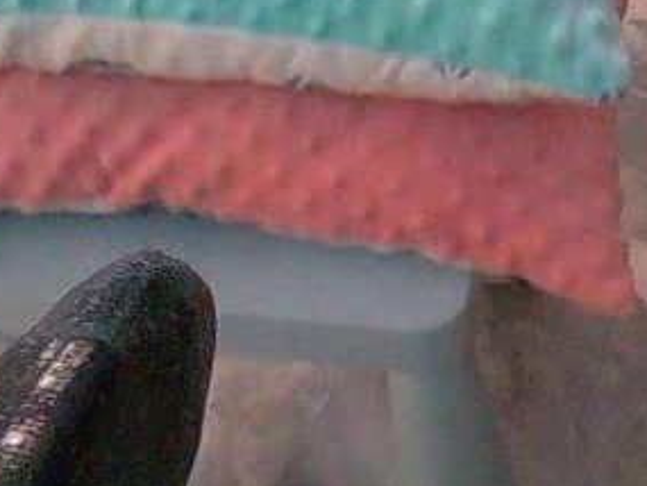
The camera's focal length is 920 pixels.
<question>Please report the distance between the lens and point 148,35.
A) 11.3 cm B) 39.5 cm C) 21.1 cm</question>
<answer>B</answer>
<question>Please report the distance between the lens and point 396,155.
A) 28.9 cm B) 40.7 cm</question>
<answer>B</answer>
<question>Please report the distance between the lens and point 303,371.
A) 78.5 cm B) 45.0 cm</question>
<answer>A</answer>
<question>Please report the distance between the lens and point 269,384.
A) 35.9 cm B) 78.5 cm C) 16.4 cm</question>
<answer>B</answer>
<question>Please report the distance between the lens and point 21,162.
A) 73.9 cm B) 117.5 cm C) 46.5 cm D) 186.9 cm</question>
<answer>C</answer>
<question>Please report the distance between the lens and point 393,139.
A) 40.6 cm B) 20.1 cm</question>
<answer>A</answer>
